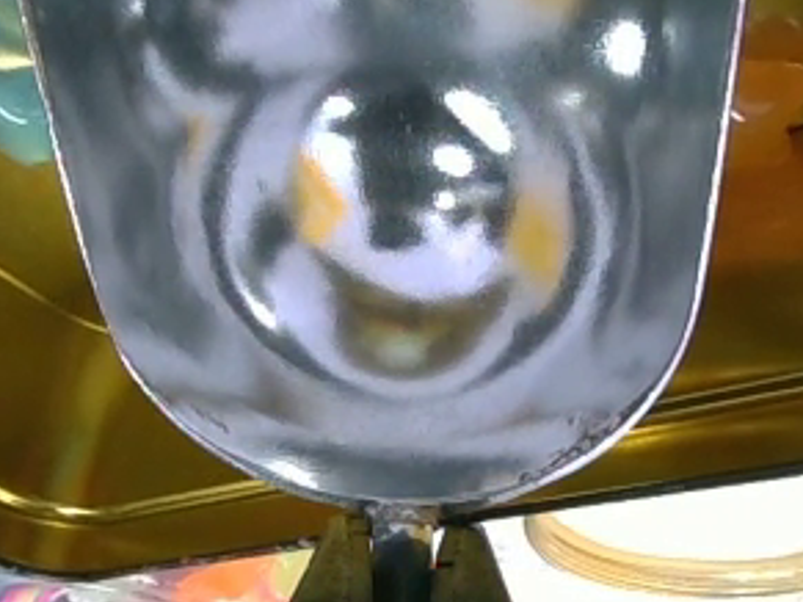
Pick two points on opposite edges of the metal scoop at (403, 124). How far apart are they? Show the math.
Physical span ≈ 5.9 cm
Endpoints: (53, 124), (721, 124)
Span in pixels = 721 - 53 = 668 px
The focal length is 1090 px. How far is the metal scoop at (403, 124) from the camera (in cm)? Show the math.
Distance from the camera = focal length · physical span / span in pixels = 1090 · 5.9 / 668 = 9.6 cm
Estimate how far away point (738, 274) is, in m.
0.14
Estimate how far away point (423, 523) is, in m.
0.13
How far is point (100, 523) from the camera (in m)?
0.19
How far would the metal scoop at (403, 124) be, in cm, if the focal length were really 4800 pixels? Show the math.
Distance from the camera = focal length · physical span / span in pixels = 4800 · 5.9 / 668 = 42.4 cm
